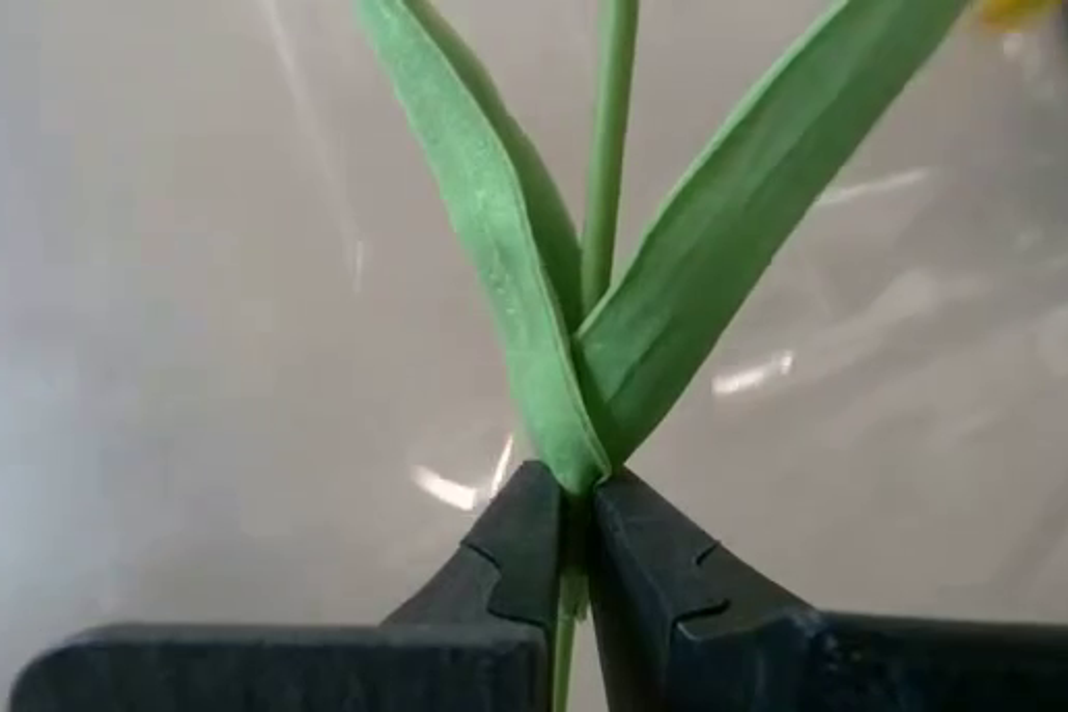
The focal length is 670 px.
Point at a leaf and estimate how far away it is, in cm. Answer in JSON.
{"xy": [513, 227], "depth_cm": 10.1}
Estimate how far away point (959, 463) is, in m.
0.324
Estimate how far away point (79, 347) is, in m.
0.175
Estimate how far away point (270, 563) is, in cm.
18.4
